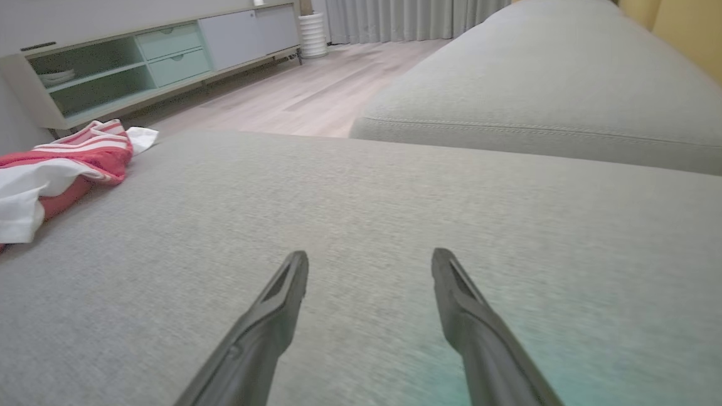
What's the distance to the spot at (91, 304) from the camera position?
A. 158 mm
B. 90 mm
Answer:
A
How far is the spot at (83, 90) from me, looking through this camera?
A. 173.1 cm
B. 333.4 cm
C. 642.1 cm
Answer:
A
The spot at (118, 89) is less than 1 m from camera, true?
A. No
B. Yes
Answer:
A
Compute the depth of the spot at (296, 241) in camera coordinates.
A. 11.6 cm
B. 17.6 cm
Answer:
B
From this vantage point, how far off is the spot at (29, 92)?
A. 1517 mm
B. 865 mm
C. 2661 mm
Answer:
A
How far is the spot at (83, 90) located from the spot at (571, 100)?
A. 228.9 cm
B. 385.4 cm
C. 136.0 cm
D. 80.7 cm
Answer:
A
